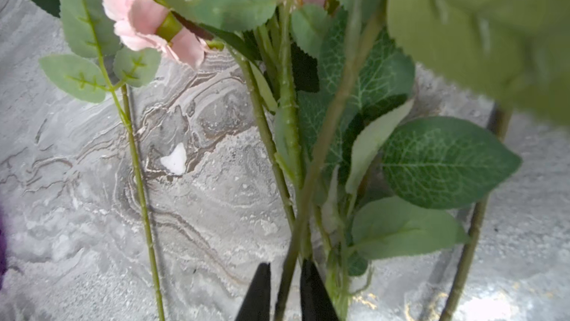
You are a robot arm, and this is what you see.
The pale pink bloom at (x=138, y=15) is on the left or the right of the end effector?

Aligning the TCP with the pale pink bloom at (x=138, y=15) requires a shift to the left.

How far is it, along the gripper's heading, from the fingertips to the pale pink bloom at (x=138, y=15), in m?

Along the gripper's pointing direction, the pale pink bloom at (x=138, y=15) lies ahead of the fingertips by 0.083 m.

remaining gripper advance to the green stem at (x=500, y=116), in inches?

The forward distance from the fingertips along the tool axis to the green stem at (x=500, y=116) is 1.6 in.

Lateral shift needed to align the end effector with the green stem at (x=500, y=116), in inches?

The left-right offset of the green stem at (x=500, y=116) with respect to the end effector is 3.7 in right.

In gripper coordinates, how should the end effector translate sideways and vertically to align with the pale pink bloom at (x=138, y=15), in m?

To line the gripper up with the pale pink bloom at (x=138, y=15) in its own frame, it should move 0.082 m left and 0.082 m up.

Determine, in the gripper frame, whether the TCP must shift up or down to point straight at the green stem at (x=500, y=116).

In the gripper's own frame, the vertical direction toward the green stem at (x=500, y=116) is up.

